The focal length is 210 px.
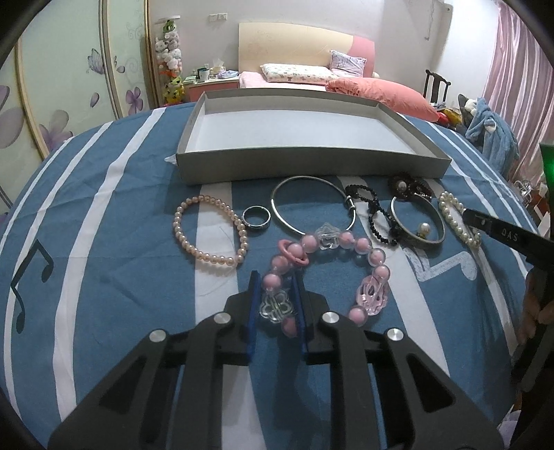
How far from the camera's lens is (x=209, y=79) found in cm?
150.4

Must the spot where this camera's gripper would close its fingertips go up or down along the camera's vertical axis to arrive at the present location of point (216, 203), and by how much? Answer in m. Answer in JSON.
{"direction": "up", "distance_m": 0.052}

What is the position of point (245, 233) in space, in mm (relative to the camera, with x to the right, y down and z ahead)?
(-22, 6, 147)

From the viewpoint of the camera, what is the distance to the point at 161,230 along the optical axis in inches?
5.78

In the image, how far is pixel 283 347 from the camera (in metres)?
0.10

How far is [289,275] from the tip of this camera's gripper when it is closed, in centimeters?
1.0

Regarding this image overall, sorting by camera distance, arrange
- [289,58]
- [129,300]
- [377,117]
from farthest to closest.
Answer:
1. [289,58]
2. [377,117]
3. [129,300]

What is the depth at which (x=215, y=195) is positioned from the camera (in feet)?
0.57

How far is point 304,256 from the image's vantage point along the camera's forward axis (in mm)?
133

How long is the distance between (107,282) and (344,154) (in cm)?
22.0

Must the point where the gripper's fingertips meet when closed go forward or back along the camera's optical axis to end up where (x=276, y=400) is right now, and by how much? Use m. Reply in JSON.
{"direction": "back", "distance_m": 0.047}

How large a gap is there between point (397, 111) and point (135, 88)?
193.5 centimetres

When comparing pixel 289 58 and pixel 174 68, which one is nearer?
pixel 174 68

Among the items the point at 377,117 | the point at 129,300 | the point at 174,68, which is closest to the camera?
the point at 129,300

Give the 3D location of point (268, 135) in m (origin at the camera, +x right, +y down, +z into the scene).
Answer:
(-0.010, -0.110, 0.244)

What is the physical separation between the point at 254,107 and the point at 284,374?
33.9cm

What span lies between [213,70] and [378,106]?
73.10 inches

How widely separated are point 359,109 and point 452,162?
202 millimetres

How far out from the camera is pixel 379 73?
6.034 ft

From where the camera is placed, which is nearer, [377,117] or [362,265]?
[362,265]

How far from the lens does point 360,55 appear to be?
1.59m

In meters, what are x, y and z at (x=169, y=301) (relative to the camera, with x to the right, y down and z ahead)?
(-0.066, 0.047, 0.114)

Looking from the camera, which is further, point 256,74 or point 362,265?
point 256,74

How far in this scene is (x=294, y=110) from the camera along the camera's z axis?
30.6 centimetres

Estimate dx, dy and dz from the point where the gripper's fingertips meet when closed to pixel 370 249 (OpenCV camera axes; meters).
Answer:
(0.067, -0.018, 0.010)

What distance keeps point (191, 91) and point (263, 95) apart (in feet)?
5.53

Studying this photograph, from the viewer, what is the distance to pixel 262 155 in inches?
6.55
